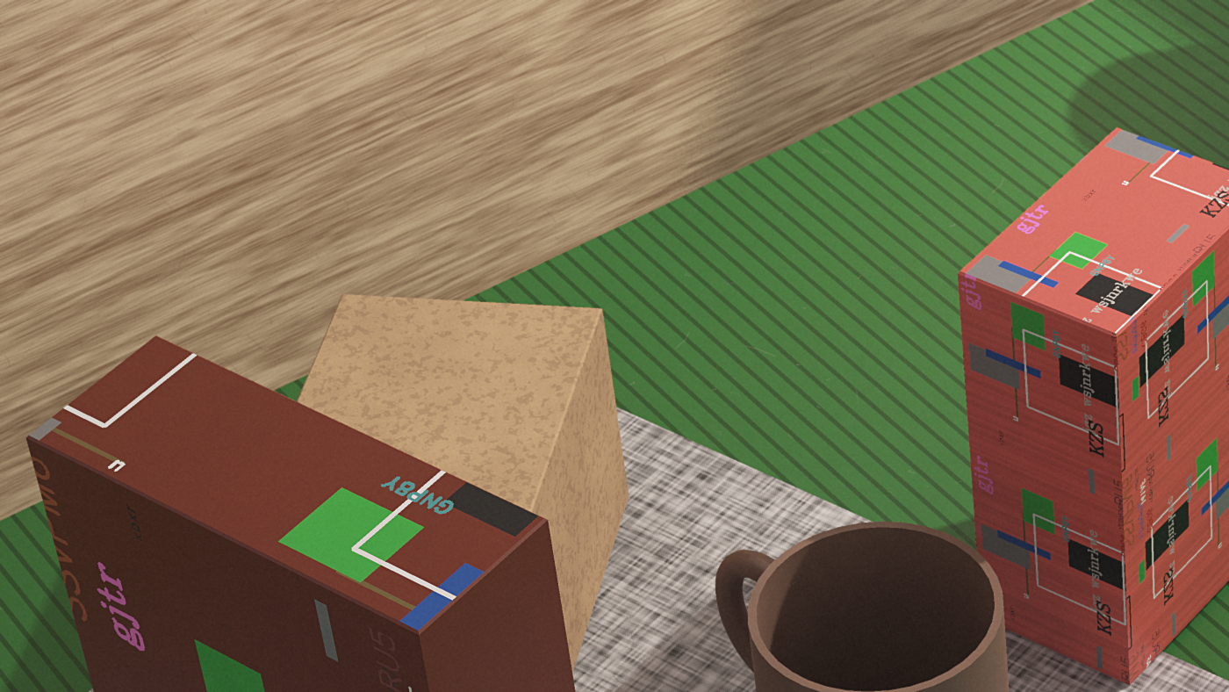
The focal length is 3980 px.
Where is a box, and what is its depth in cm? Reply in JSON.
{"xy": [1104, 403], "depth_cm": 135.1}
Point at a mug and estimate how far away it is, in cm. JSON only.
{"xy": [867, 613], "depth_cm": 140.7}
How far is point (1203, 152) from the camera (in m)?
1.672
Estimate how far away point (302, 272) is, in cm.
189.9
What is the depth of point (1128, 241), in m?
1.366
